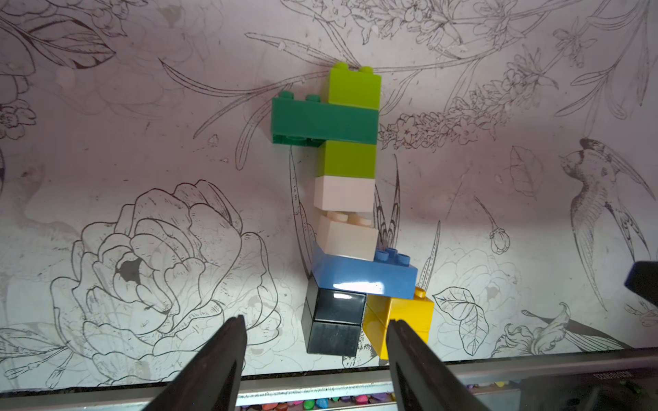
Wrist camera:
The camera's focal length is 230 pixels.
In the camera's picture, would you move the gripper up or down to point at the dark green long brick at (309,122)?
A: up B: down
A
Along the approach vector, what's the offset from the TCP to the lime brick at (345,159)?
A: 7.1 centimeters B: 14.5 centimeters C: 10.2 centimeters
A
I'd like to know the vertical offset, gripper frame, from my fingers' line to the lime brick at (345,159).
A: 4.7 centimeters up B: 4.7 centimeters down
A
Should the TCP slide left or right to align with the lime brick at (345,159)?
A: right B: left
A
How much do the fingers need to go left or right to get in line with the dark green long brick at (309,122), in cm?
0.5 centimeters left
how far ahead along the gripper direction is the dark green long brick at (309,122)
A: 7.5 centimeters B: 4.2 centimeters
A
